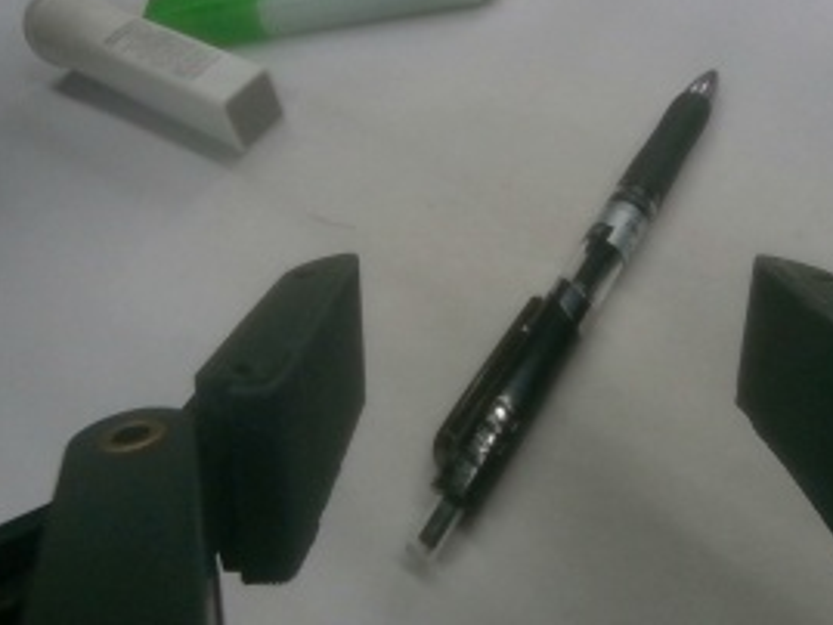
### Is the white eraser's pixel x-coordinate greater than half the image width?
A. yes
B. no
B. no

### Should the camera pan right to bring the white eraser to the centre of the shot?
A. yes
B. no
B. no

